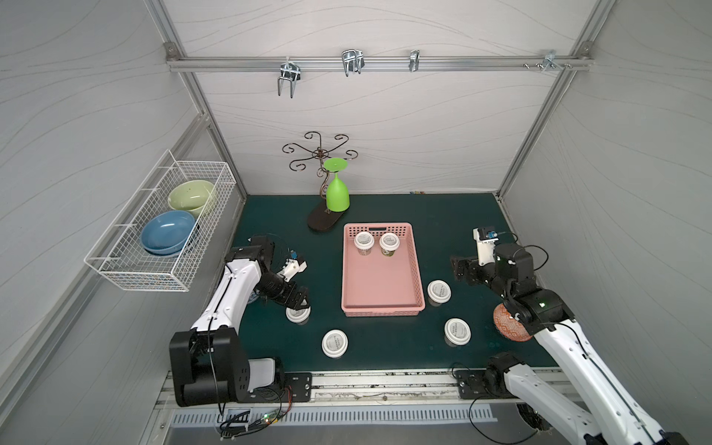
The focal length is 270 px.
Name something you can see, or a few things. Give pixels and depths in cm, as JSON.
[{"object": "yogurt cup", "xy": [364, 240], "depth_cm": 99.2}, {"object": "yogurt cup", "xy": [389, 241], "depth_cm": 99.7}, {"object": "yogurt cup", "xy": [334, 343], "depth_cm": 76.5}, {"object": "green upturned goblet", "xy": [336, 201], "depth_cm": 93.1}, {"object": "dark metal cup tree stand", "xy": [322, 218], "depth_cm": 112.5}]
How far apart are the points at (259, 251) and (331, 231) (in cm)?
51.1
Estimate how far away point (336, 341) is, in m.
0.769
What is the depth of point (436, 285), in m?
0.875
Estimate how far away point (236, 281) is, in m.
0.523
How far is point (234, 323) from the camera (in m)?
0.463
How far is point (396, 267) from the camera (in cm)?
99.0
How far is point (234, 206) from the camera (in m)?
1.218
